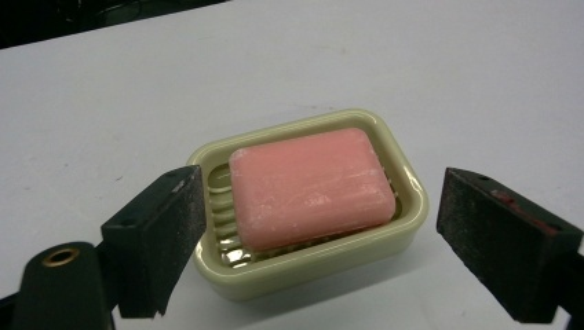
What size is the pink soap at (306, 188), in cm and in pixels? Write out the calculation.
True size ≈ 7.4 cm
Edge pixels: (235, 202), (384, 174)
Size in pixels = sqrt((384 - 235)^2 + (202 - 174)^2) = 152 px
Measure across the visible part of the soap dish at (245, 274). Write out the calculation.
True size ≈ 8.9 cm
Edge pixels: (279, 125), (324, 275)
Size in pixels = sqrt((324 - 279)^2 + (275 - 125)^2) = 157 px
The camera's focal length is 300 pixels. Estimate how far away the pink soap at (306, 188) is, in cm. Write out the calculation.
Depth = focal length * true size / size in pixels = 300 * 7.4 / 152 = 14.6 cm
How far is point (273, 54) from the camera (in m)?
0.268
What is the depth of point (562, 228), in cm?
6.3
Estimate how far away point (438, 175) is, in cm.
19.7
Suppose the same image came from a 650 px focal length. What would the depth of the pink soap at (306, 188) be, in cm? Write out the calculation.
Depth = focal length * true size / size in pixels = 650 * 7.4 / 152 = 31.6 cm
